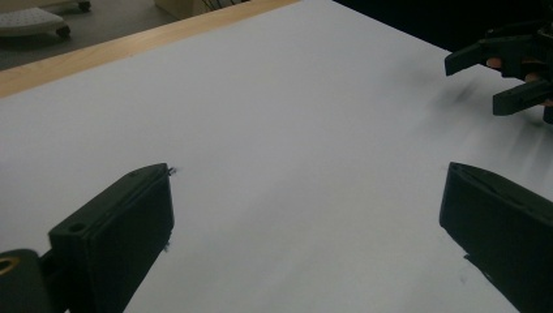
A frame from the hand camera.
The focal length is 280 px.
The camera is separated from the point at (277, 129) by 12.1 inches.
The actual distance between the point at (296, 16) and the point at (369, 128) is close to 11.4 inches.
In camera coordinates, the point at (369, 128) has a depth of 12.7 inches.
